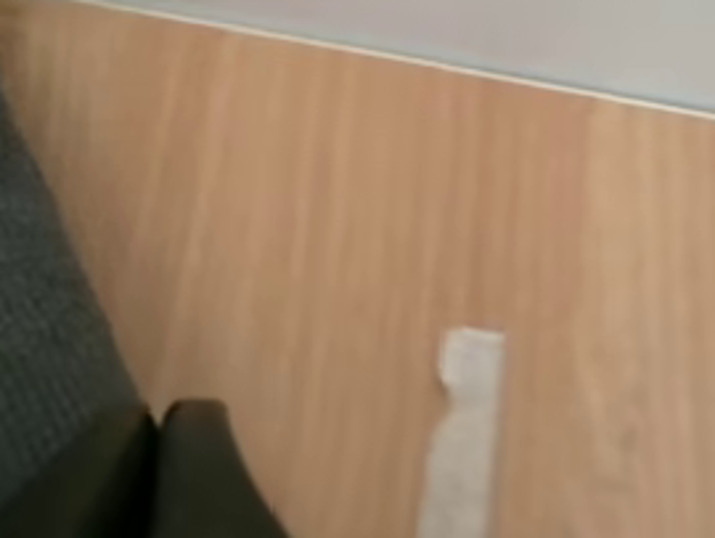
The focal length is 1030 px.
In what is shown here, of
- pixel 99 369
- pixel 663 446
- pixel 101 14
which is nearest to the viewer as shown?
pixel 99 369

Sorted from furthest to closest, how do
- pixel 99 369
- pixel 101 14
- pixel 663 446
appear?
pixel 101 14 → pixel 663 446 → pixel 99 369

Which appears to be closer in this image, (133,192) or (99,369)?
(99,369)

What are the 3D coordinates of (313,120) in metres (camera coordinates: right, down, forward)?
(-0.009, -0.031, 0.214)

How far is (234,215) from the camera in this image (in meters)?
0.205

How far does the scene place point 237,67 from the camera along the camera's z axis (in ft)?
0.712

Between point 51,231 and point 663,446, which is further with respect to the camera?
point 663,446

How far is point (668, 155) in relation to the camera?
0.720 feet

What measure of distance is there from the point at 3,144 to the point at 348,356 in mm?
74

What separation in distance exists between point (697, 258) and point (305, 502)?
0.092 m

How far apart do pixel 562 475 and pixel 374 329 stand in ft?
0.141

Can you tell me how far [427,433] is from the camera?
194mm

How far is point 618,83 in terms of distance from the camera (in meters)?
0.220

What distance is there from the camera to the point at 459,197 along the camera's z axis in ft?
0.693

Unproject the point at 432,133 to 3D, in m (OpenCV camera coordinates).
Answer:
(0.016, -0.029, 0.216)

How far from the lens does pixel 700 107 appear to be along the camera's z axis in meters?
0.223

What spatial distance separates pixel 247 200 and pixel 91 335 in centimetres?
5.3

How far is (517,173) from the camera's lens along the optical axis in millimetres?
214

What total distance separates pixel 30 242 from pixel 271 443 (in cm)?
5.8

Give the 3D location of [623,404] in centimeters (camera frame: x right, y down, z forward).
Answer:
(4.9, 2.5, 19.9)

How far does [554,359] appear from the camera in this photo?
20.1cm

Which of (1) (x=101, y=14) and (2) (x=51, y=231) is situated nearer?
(2) (x=51, y=231)

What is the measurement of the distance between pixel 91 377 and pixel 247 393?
0.039 meters
